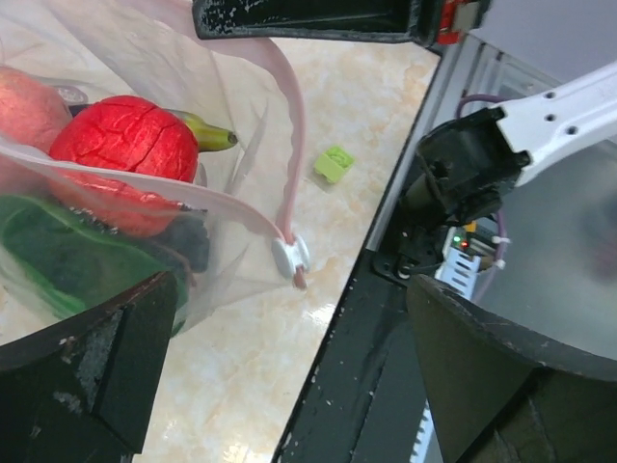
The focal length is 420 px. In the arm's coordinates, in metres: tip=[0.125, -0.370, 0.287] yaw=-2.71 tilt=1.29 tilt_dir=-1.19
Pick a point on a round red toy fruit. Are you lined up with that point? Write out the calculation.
Round red toy fruit: pixel (123, 135)
Spot straight below the gripper: (234, 364)
Gap right in the image: about -0.071 m
Gap up in the image: about 0.071 m
Image right, in the arm's axes = (cos(yaw), sin(yaw)) = (cos(-2.71), sin(-2.71)) = (-0.908, -0.418)
Image up, in the arm's axes = (-sin(yaw), cos(yaw)) = (0.418, -0.908)
Move = gap right * image right + gap up * image up = -0.071 * (-0.908, -0.418) + 0.071 * (0.418, -0.908) = (0.094, -0.035) m
Target = tip + move = (0.125, -0.370) + (0.094, -0.035) = (0.219, -0.405) m
Distance to move = sqrt(0.094^2 + (-0.035)^2) = 0.100 m
Lined up (within 0.02 m)? 0.100 >= 0.02, so no
